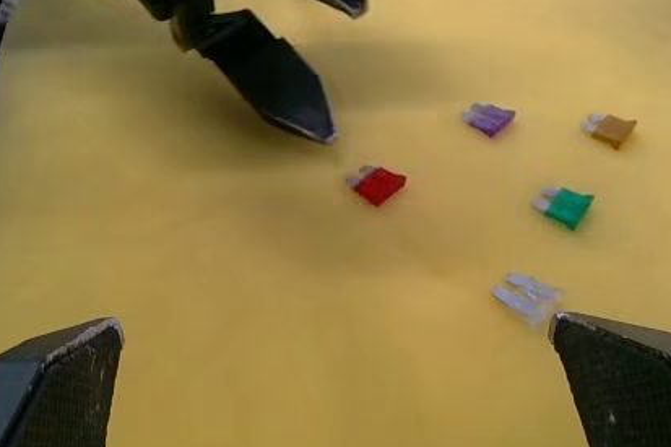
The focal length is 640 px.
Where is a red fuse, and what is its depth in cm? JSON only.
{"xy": [376, 184], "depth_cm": 24.1}
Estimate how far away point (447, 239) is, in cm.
22.7
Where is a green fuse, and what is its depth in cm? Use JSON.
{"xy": [564, 205], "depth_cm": 23.6}
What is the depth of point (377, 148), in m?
0.257
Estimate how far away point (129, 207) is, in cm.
23.0
